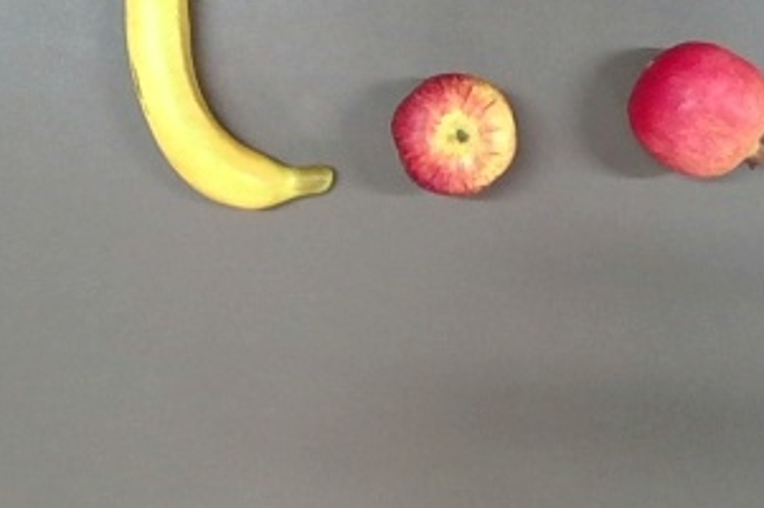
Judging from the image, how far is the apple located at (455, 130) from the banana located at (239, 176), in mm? 134 mm
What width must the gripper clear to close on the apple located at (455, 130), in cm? 6.9 cm
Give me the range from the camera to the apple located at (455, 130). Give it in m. 0.556 m
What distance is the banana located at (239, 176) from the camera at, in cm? 59.5 cm
